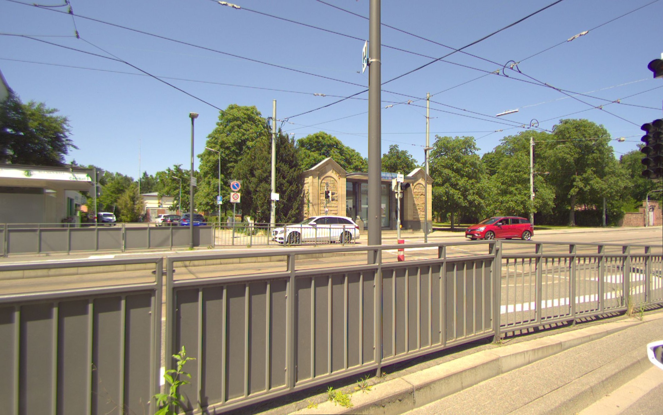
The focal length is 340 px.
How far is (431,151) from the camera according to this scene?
35816mm

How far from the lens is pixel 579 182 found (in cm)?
4439

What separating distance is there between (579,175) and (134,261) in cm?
5248

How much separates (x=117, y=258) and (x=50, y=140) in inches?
954

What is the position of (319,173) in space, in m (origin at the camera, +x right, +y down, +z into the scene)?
(-1.05, -2.50, 24.26)

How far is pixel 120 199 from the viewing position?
2454 inches

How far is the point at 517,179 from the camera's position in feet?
135

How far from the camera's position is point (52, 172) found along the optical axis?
17106 millimetres

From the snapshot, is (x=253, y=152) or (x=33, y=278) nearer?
(x=33, y=278)

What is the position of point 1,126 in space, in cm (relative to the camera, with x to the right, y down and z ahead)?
(-2306, -556, 2359)

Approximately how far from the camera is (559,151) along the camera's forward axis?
42984 millimetres

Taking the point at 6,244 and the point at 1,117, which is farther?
the point at 1,117

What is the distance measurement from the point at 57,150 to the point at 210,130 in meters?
14.4

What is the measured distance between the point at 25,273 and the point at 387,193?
78.3 ft

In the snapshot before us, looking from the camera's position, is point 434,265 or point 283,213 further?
point 283,213

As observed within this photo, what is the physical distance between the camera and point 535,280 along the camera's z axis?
7544mm

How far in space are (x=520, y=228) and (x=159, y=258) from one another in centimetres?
2016

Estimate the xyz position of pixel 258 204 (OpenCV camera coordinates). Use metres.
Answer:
(-5.12, -0.34, 23.10)

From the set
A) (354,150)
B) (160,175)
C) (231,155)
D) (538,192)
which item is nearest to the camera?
(231,155)

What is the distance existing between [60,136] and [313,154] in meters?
24.8

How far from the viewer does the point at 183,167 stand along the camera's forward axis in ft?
197

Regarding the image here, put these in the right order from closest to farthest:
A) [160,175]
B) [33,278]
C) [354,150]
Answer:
[33,278], [354,150], [160,175]

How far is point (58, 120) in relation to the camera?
26.3m
